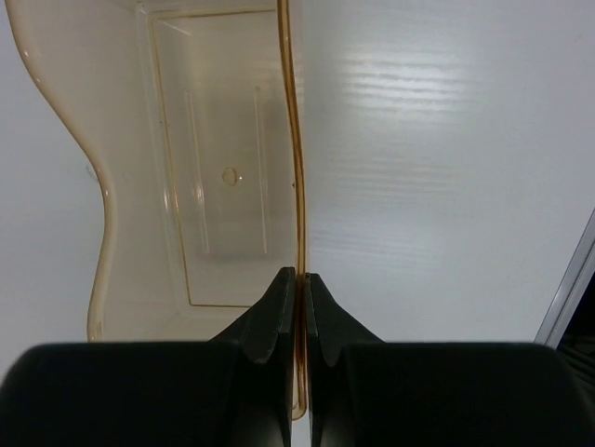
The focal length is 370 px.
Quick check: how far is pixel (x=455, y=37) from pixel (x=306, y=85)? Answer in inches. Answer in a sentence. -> The real-world distance between pixel (x=455, y=37) and pixel (x=306, y=85) is approximately 3.0 inches.
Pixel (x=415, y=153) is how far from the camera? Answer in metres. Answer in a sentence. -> The distance between the lens and pixel (x=415, y=153) is 0.204 metres.
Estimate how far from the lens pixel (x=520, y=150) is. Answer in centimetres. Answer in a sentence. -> In camera coordinates, pixel (x=520, y=150) has a depth of 20.3 centimetres.
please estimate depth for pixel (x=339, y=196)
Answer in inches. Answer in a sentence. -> From the lens, pixel (x=339, y=196) is about 8.5 inches away.
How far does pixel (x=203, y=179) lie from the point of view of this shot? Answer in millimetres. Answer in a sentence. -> From the viewpoint of this photo, pixel (x=203, y=179) is 206 millimetres away.
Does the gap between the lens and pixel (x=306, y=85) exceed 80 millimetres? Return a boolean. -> True
